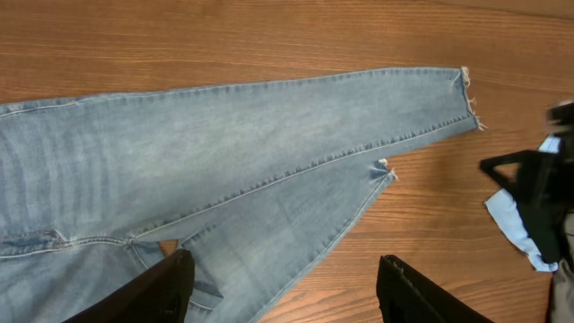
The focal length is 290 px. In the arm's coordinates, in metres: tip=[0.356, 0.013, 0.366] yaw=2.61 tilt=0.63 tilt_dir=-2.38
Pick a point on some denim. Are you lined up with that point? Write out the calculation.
Denim: pixel (238, 170)
Spot straight below the gripper: (239, 217)
Gap right in the image ~ -0.005 m
Gap up in the image ~ 0.075 m
Image right, in the arm's axes = (cos(yaw), sin(yaw)) = (cos(2.61), sin(2.61)) = (-0.862, 0.507)
Image up, in the arm's axes = (-sin(yaw), cos(yaw)) = (-0.507, -0.862)
Move = gap right * image right + gap up * image up = -0.005 * (-0.862, 0.507) + 0.075 * (-0.507, -0.862) = (-0.034, -0.067) m
New position = tip + move = (0.356, 0.013) + (-0.034, -0.067) = (0.322, -0.054) m
Length of the move = sqrt((-0.034)**2 + (-0.067)**2) = 0.075 m
Lined up (within 0.02 m)? 0.075 >= 0.02, so no
